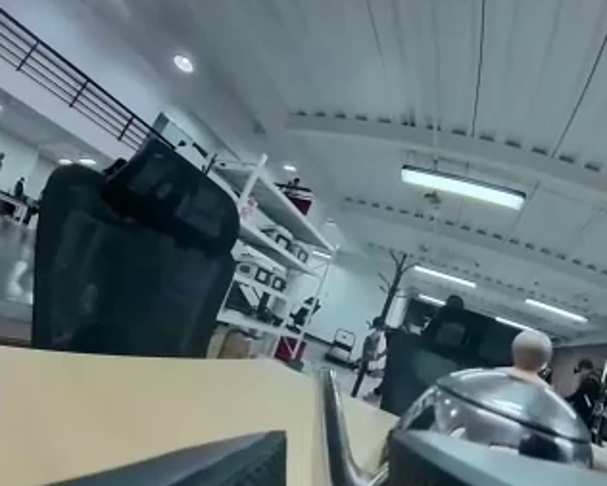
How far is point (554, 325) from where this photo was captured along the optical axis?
3.208 m

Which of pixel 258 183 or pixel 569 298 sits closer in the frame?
pixel 258 183

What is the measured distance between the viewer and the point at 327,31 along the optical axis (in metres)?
1.699

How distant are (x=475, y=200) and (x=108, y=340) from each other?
3.071 metres

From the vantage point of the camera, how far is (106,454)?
188 mm

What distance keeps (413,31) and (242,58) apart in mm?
1297

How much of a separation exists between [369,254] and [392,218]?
71.1 centimetres

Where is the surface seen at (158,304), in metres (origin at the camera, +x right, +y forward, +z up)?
(-0.279, 0.529, -0.109)

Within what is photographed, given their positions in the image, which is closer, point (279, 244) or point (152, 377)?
point (152, 377)

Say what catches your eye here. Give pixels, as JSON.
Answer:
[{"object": "kettle", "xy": [500, 423]}]

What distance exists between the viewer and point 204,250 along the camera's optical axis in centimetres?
60.9

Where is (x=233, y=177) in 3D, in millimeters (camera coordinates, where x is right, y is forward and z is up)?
(-536, 2255, 504)

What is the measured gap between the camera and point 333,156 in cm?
313.9

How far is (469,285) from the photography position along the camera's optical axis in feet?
11.963

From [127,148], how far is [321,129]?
5334 millimetres

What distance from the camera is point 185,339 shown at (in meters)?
0.589

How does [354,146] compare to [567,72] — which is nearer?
[567,72]

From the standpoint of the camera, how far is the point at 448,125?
196.9cm
